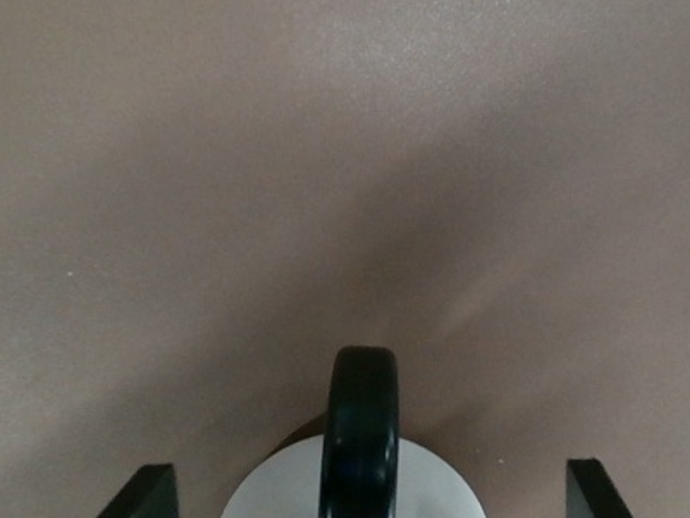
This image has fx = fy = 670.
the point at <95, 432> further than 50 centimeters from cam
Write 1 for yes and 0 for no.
0

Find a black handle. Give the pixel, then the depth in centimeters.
<362, 451>, 14.7 centimeters

